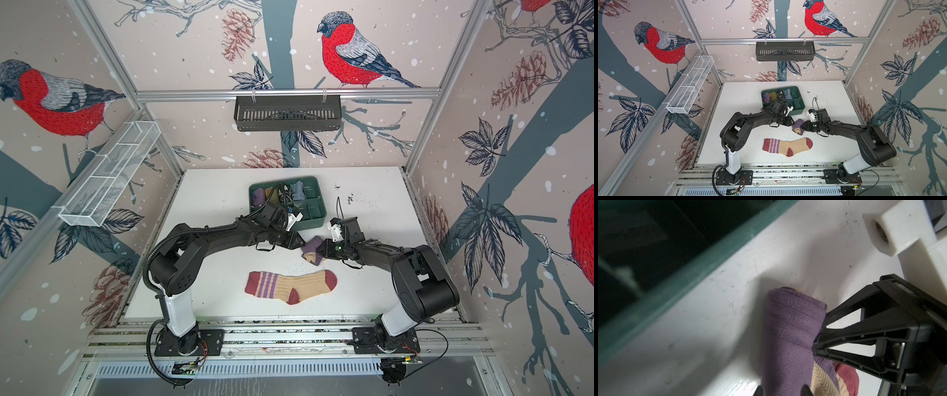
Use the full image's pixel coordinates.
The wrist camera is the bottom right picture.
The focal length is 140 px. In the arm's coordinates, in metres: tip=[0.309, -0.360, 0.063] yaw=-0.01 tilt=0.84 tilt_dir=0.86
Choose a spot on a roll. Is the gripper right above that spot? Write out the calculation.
Roll: at (791, 335)
Going straight down, the gripper lands at: (769, 388)
Gap right in the image ≈ 0.016 m
Gap up in the image ≈ 0.035 m
Image right, in the arm's axes = (cos(yaw), sin(yaw)) = (cos(-0.01), sin(-0.01)) = (1.000, -0.010)
Image up, in the arm's axes = (-sin(yaw), cos(yaw)) = (0.010, 1.000)
Move = gap right × image right + gap up × image up = 0.016 × (1.000, -0.010) + 0.035 × (0.010, 1.000) = (0.016, 0.035) m
New position = tip + move = (0.309, -0.360) + (0.016, 0.035) = (0.325, -0.325) m
Length of the move = √(0.016² + 0.035²) = 0.038 m
Lined up (within 0.02 m)? 0.038 ≥ 0.02, so no
